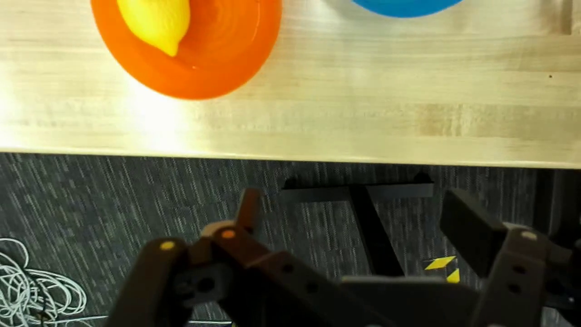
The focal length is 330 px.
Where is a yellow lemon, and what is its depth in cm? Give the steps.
Pixel: (156, 22)
Edge pixels: (129, 28), (187, 28)
Size in the image = 187 - 129 = 58 px
True size ~ 3.6 cm
Depth = focal length * true size / size in the image = 330 * 3.6 / 58 = 20.5 cm
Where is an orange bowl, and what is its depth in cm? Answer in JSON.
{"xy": [227, 67], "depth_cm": 24.1}
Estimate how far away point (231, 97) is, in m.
0.271
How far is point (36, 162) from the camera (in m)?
1.417
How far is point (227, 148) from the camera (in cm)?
28.4
